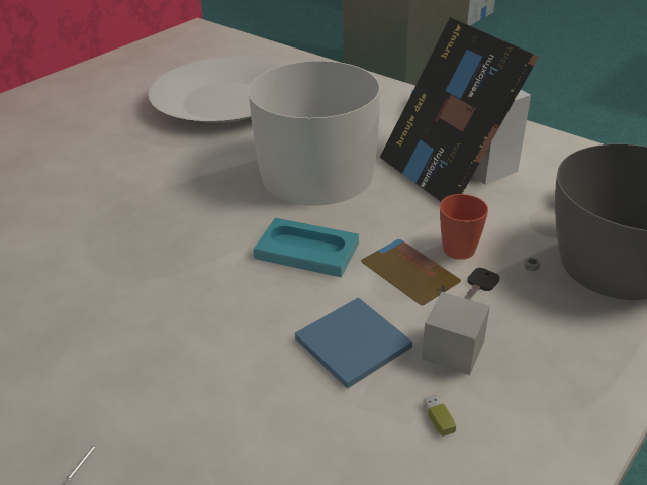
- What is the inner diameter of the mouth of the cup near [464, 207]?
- 4.4 centimetres
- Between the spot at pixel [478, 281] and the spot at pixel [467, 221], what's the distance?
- 5.7 centimetres
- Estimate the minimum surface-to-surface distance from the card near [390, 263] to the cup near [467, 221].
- 1.7 centimetres
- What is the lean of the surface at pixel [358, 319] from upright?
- 90 degrees
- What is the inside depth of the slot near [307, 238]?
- 1.1 centimetres
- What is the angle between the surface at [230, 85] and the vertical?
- 88 degrees
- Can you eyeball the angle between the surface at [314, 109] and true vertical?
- 3 degrees
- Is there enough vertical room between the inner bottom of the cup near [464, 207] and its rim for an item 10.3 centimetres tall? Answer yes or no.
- no
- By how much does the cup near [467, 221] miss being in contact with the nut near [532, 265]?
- 4.6 centimetres
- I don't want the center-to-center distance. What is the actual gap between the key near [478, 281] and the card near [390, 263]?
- 0.6 centimetres
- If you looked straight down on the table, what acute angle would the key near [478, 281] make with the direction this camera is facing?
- 40 degrees
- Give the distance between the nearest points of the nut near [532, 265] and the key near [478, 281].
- 3.1 centimetres
